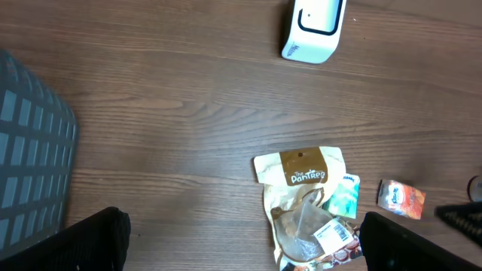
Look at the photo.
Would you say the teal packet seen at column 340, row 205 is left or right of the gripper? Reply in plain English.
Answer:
With the gripper as reference, the teal packet seen at column 340, row 205 sits to the right.
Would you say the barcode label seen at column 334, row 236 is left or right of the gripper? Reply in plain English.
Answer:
With the gripper as reference, the barcode label seen at column 334, row 236 sits to the right.
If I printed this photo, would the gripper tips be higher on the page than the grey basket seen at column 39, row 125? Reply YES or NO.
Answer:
NO.
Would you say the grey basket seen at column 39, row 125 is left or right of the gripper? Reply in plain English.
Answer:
With the gripper as reference, the grey basket seen at column 39, row 125 sits to the left.
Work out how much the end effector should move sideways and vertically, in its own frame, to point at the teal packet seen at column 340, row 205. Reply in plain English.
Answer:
The in-plane displacement from the gripper axis to the teal packet seen at column 340, row 205 amounts to 168 mm right and 216 mm down.
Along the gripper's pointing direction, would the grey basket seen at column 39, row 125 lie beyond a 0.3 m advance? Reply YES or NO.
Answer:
NO
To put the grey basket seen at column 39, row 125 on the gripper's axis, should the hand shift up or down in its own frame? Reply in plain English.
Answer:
In the gripper frame, the vertical direction toward the grey basket seen at column 39, row 125 is down.
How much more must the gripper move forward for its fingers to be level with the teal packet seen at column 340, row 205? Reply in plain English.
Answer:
The teal packet seen at column 340, row 205 lies ahead of the gripper tips, along the gripper axis, by 249 mm.
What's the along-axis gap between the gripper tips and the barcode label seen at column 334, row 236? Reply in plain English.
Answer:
To be level with the barcode label seen at column 334, row 236, the gripper must still advance 194 mm.
